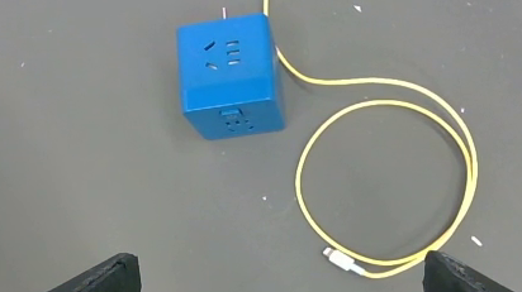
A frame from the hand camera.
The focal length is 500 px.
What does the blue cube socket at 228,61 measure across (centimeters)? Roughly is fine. 6 centimeters
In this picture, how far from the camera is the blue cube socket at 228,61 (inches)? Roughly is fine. 12 inches
